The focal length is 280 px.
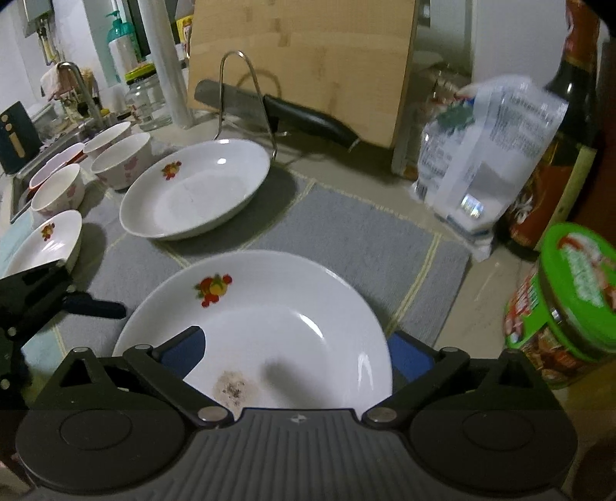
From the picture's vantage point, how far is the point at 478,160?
0.615ft

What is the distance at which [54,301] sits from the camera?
14.8 centimetres

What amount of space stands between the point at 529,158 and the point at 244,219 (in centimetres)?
26.0

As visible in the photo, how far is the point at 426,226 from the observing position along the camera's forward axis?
24.8 cm

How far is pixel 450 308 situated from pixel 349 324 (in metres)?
0.09

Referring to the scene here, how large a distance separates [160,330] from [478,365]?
0.20 m

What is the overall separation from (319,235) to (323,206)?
4.0cm

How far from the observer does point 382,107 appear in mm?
237

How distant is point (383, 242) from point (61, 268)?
0.27 metres

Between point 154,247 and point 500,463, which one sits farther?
point 154,247

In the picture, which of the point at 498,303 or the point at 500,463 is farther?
the point at 498,303

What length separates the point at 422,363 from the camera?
9.5 cm

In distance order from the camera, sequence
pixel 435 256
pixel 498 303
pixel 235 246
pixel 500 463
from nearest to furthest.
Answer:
pixel 500 463 < pixel 498 303 < pixel 435 256 < pixel 235 246

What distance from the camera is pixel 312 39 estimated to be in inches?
9.42

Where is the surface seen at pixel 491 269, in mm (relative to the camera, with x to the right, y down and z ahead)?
(169, 5, 209)

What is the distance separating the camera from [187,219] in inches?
11.22

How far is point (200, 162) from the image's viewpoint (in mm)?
344

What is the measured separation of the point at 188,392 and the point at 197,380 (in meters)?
0.13

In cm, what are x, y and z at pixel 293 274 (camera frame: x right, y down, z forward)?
(-0.4, 0.7, 19.6)

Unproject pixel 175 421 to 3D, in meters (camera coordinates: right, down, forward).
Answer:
(-0.026, 0.034, 0.050)

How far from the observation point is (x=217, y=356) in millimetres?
188

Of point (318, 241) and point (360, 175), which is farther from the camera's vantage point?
point (360, 175)

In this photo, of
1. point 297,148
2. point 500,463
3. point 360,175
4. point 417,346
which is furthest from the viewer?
point 297,148
